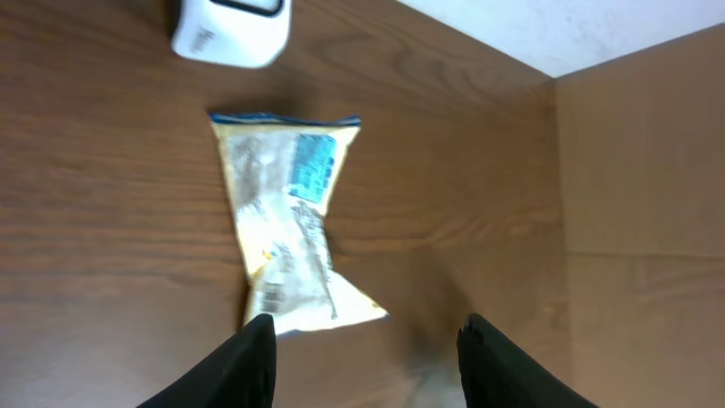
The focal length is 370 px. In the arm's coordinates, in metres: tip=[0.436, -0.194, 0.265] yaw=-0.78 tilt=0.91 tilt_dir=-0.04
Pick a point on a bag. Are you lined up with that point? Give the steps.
Bag: pixel (288, 221)
Going straight down, the gripper lands at: (360, 334)
Offset right in the picture ≈ 0.104 m (measured in the arm's xy plane; from this camera angle, the point appears left of the landing spot)
Offset up in the picture ≈ 0.043 m
Picture right, in the arm's axes = (cos(yaw), sin(yaw)) = (cos(-0.78), sin(-0.78)) = (0.711, -0.703)
Picture up, in the arm's axes = (-sin(yaw), cos(yaw)) = (0.703, 0.711)
Move = offset right × picture right + offset up × picture up = 0.104 × (0.711, -0.703) + 0.043 × (0.703, 0.711) = (0.104, -0.043) m
Goal = tip + move = (0.436, -0.194) + (0.104, -0.043) = (0.540, -0.237) m
Distance to move = √(0.104² + (-0.043)²) = 0.113 m
Lined up (within 0.02 m)? 0.113 ≥ 0.02, so no
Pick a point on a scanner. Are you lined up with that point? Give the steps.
Scanner: pixel (232, 27)
Going straight down, the gripper lands at: (360, 334)
Offset right in the picture ≈ 0.043 m (measured in the arm's xy plane; from this camera angle, the point appears left of the landing spot)
Offset up in the picture ≈ 0.194 m
Picture right, in the arm's axes = (cos(yaw), sin(yaw)) = (cos(-0.78), sin(-0.78)) = (0.711, -0.703)
Picture up, in the arm's axes = (-sin(yaw), cos(yaw)) = (0.703, 0.711)
Move = offset right × picture right + offset up × picture up = 0.043 × (0.711, -0.703) + 0.194 × (0.703, 0.711) = (0.167, 0.108) m
Goal = tip + move = (0.436, -0.194) + (0.167, 0.108) = (0.603, -0.086) m
Distance to move = √(0.167² + 0.108²) = 0.199 m
Lined up (within 0.02 m)? 0.199 ≥ 0.02, so no
